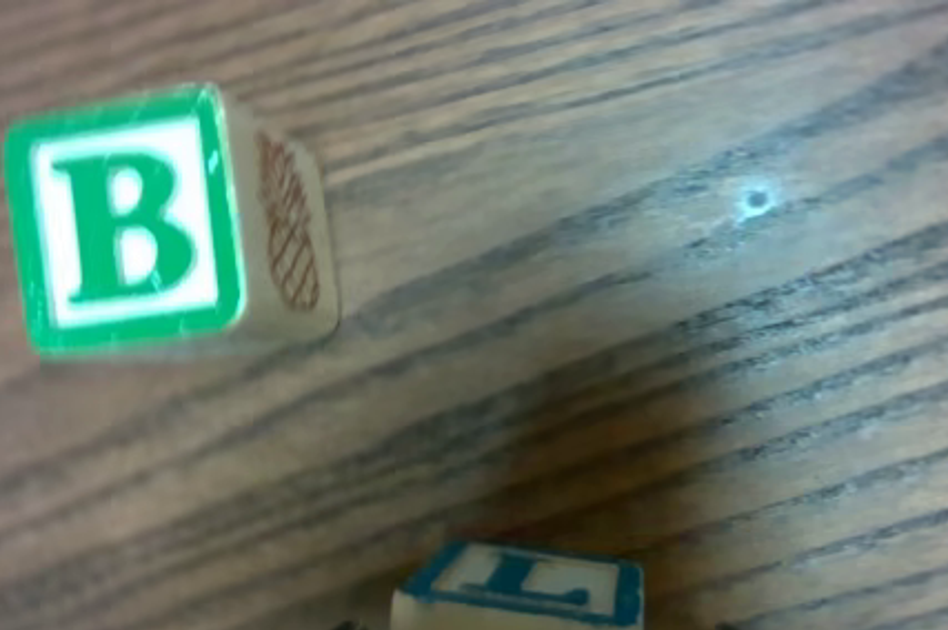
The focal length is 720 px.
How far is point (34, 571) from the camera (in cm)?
12.5
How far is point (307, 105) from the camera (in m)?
0.116
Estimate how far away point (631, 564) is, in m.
0.110
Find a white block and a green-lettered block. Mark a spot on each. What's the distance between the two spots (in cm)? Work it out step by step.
White block: pixel (516, 622), depth ≈ 8.4 cm
Green-lettered block: pixel (165, 189), depth ≈ 8.7 cm
Difference across the image ≈ 6.7 cm
Depth difference = 8.7 − 8.4 = 0.3 cm
Distance = √(difference across the image² + depth difference²) = √(6.7² + 0.3²) = 6.7 cm
